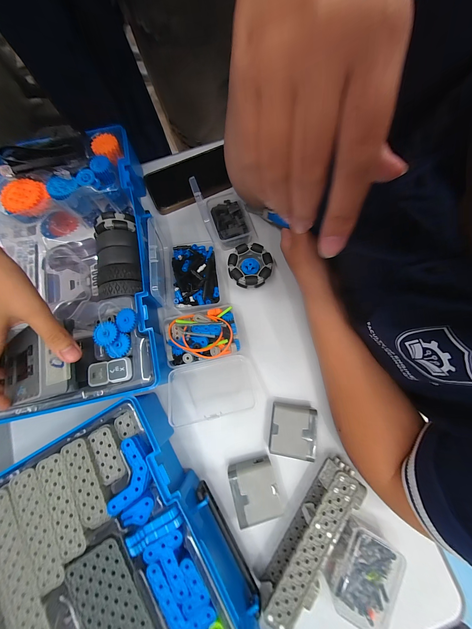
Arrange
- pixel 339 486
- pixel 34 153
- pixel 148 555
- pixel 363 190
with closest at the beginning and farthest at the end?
pixel 363 190, pixel 148 555, pixel 339 486, pixel 34 153

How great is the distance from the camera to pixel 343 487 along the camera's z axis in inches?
9.19

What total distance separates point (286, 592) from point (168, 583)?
114mm

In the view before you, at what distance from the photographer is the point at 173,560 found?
198 mm

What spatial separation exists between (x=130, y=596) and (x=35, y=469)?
140 millimetres

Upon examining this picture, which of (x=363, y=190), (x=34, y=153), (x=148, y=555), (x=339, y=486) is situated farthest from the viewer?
(x=34, y=153)

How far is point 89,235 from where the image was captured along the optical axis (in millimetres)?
341

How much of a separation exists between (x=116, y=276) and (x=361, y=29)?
0.865ft

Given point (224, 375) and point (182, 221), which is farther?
point (182, 221)

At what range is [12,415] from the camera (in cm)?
22.9

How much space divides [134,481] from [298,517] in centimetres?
18.8

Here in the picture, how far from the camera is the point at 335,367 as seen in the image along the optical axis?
24.7 cm

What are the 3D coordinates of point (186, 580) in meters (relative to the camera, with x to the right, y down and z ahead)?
(-0.043, 0.231, 0.193)

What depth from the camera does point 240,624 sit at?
18.7 centimetres

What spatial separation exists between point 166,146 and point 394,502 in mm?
551

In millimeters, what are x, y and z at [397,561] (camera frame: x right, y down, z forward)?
(164, 251, 226)

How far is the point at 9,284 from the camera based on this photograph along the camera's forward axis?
185 mm

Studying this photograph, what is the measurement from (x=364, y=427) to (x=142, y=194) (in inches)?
17.45

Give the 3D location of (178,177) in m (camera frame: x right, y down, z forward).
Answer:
(-0.097, -0.231, 0.377)

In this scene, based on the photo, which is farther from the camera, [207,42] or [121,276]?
[207,42]

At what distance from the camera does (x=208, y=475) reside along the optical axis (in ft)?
0.893

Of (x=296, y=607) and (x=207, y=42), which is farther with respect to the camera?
(x=207, y=42)

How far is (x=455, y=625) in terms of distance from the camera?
0.755 ft
